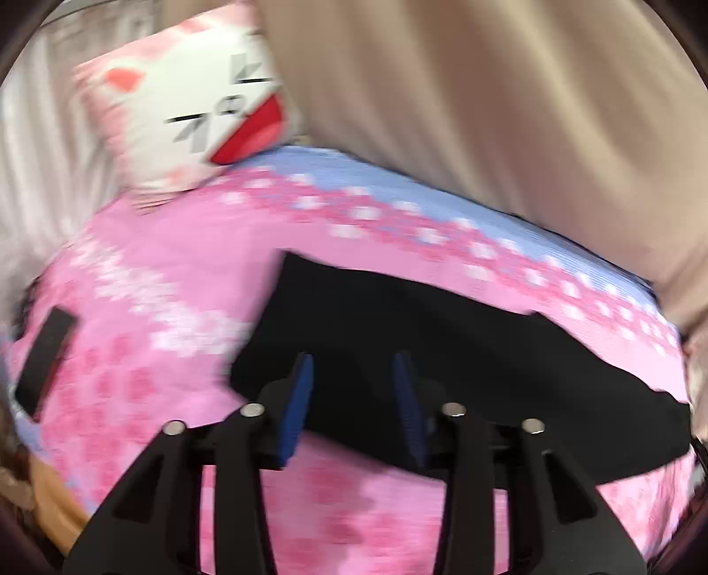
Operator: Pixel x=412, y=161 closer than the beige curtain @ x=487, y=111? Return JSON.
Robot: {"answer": false}
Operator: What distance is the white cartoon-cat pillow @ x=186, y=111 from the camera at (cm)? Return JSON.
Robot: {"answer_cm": 28.9}
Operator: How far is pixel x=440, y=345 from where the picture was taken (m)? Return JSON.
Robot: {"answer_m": 0.249}
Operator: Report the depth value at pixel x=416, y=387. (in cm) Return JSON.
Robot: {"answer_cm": 9.2}
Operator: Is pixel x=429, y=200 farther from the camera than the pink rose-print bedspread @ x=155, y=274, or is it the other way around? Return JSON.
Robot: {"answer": "pixel x=429, y=200"}
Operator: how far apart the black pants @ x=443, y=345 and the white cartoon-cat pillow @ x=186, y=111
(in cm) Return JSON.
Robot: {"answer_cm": 46.7}
